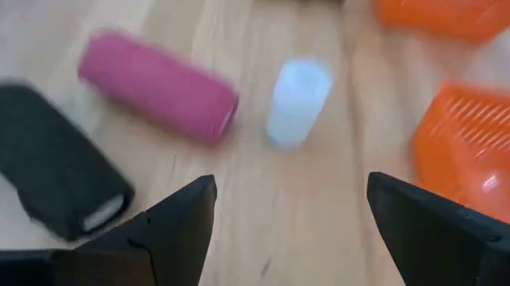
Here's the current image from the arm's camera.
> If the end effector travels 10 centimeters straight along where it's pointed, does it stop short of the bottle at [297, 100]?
No
